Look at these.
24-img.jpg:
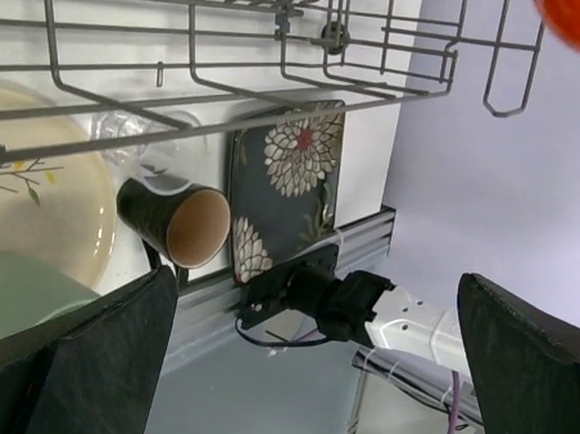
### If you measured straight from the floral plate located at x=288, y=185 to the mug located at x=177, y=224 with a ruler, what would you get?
23.0 cm

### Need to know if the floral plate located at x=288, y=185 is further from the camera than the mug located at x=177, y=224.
Yes

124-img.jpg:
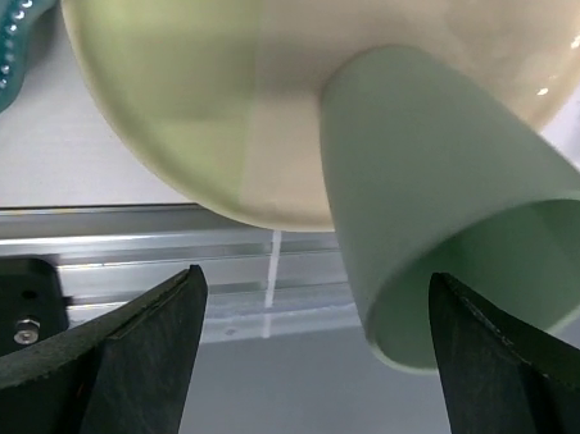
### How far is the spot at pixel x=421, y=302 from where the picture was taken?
16.8 cm

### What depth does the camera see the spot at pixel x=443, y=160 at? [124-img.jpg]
12.7 cm

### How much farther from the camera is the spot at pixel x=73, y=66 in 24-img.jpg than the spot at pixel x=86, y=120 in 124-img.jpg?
17.3 cm

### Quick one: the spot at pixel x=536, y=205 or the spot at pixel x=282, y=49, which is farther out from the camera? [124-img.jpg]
The spot at pixel x=282, y=49

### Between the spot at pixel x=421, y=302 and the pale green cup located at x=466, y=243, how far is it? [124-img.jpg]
2.9 cm

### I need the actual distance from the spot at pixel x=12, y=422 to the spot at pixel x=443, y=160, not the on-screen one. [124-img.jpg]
10.5 cm

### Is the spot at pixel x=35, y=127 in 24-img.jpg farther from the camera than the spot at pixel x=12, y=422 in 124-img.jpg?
Yes

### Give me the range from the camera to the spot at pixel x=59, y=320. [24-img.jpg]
10.7 cm

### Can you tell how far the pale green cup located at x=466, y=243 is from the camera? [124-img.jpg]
17.6 cm

